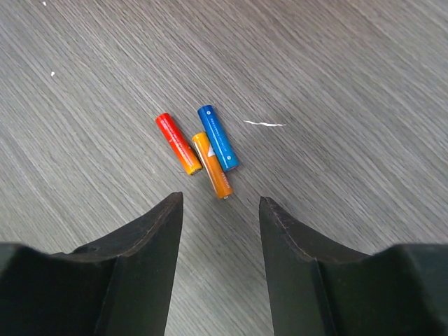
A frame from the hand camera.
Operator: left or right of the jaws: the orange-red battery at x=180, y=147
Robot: left
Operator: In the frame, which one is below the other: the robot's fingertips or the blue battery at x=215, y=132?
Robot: the robot's fingertips
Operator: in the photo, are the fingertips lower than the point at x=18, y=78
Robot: yep
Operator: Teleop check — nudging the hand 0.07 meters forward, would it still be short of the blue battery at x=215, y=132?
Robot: nope
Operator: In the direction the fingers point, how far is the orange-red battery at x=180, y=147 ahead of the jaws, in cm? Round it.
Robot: 4
